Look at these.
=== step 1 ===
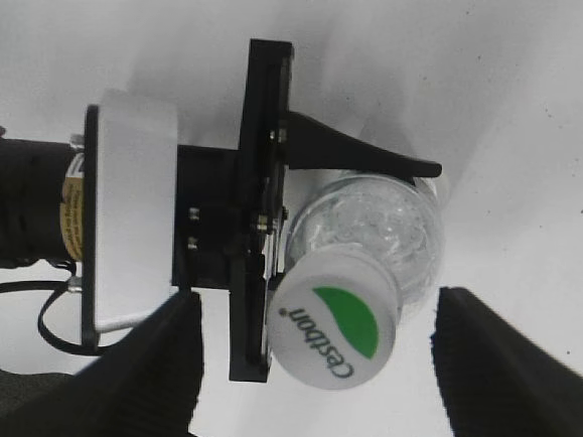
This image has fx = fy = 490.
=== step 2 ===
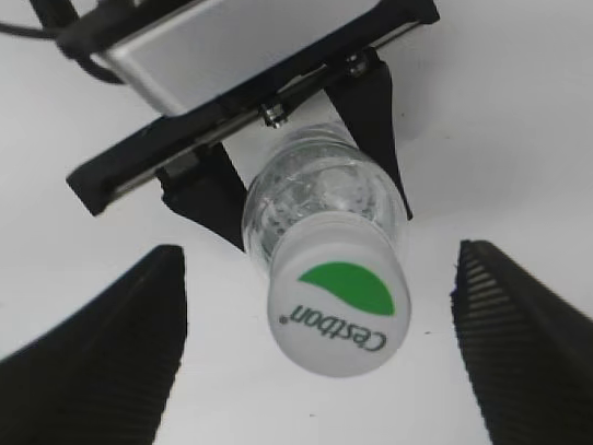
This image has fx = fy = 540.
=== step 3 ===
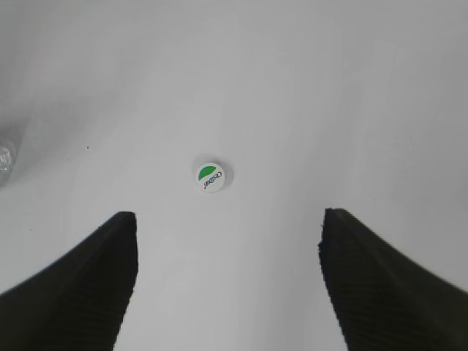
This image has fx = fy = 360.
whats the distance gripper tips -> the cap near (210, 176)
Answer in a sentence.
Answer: I'd put it at 22.9 cm.
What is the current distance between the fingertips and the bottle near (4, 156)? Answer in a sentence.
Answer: Distance is 31.8 cm.
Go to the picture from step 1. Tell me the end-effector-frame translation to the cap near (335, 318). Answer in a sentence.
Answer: The move is 0.3 cm right, 1.0 cm up and 1.1 cm back.
